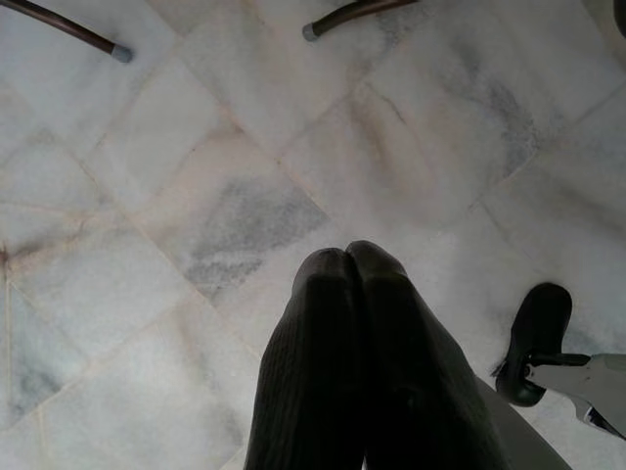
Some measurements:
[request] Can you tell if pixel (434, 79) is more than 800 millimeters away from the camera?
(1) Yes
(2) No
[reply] (2)
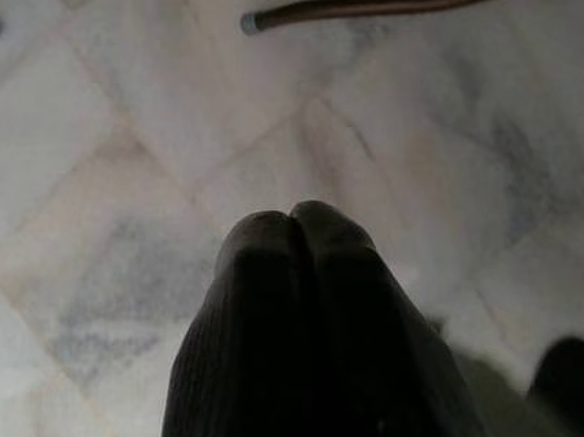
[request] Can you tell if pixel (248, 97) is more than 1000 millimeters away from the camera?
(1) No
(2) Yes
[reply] (1)
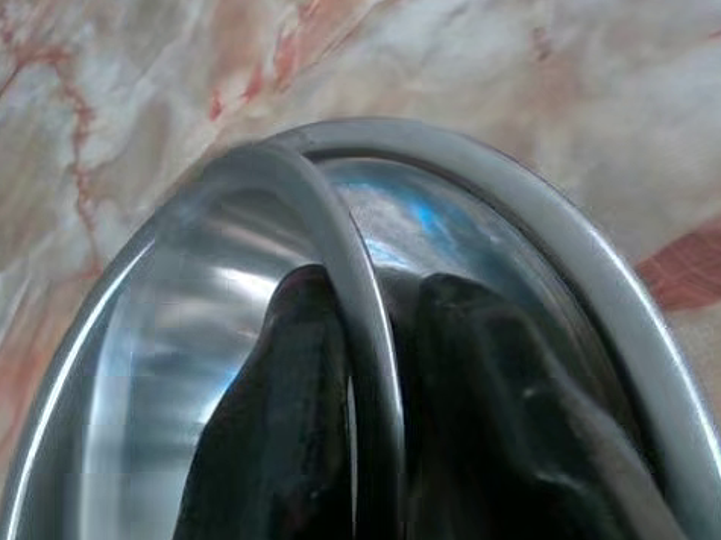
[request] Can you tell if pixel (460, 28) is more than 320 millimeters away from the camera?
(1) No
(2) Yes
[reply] (1)
